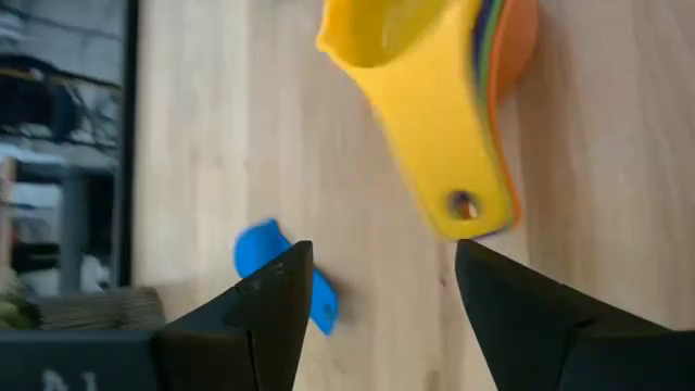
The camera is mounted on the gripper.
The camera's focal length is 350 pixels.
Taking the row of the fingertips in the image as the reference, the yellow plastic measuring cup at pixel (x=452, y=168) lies above it.
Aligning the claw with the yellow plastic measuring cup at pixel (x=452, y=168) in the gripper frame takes 0.027 m right and 0.021 m up.
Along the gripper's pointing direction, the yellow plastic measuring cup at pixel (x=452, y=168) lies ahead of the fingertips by 0.030 m.
